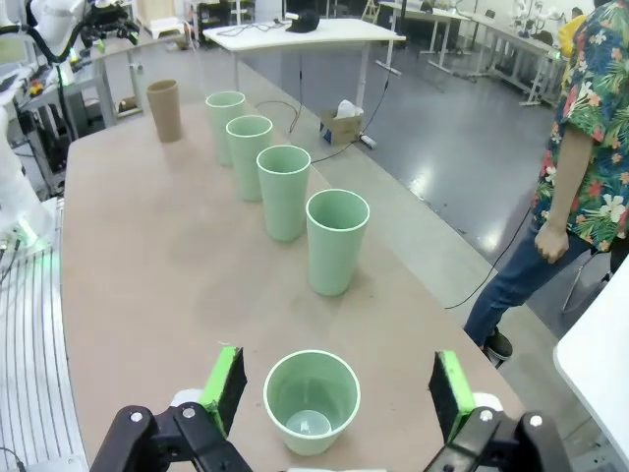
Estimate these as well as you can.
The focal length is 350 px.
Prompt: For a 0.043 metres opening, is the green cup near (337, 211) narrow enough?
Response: No.

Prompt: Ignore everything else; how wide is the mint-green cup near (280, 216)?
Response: Somewhere near 0.072 metres.

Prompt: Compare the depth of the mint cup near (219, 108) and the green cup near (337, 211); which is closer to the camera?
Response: Pretty sure it's the green cup.

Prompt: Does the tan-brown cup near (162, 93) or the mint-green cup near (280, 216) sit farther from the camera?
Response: The tan-brown cup.

